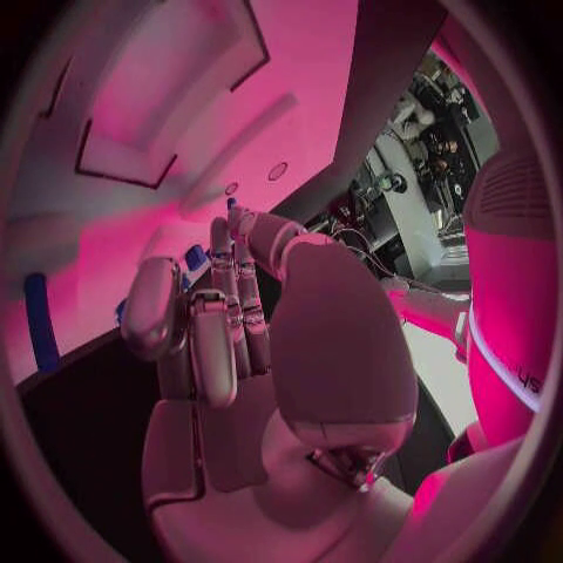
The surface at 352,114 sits 5 in from the camera.
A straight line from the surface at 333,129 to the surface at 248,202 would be 5 in long.
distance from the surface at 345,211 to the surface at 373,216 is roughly 34 in
